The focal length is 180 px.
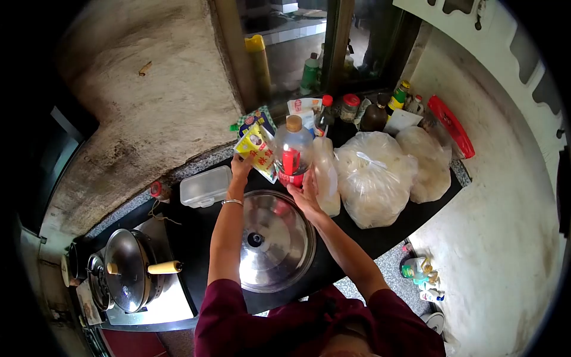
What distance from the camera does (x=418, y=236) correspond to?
115.4cm

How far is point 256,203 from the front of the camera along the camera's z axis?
65.4cm

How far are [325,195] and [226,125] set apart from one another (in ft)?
1.31

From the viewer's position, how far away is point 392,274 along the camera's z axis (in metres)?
1.23

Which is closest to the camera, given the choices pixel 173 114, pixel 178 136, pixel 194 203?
pixel 173 114

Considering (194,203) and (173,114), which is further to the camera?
(194,203)

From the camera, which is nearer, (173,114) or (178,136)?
(173,114)

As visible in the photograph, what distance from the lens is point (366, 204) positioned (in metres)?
0.46

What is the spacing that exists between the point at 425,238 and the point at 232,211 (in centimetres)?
132.9

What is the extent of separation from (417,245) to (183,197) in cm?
158.0

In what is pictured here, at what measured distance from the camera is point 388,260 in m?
1.27

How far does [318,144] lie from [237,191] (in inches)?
12.10

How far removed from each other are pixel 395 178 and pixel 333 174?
179 mm

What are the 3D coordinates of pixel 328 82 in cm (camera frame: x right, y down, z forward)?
(12.7, -40.0, 58.0)

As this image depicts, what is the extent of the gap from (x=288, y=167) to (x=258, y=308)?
45.9 cm

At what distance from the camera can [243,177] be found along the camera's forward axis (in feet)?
1.58

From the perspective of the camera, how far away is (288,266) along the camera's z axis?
510 mm

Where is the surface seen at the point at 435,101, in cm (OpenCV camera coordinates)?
(61.6, -38.8, 54.4)

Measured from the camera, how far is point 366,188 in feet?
1.50

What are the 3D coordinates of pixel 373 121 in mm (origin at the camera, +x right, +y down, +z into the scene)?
(310, -271, 632)

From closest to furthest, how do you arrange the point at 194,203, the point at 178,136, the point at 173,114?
the point at 173,114
the point at 178,136
the point at 194,203

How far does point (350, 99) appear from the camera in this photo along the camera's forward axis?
1.991 feet
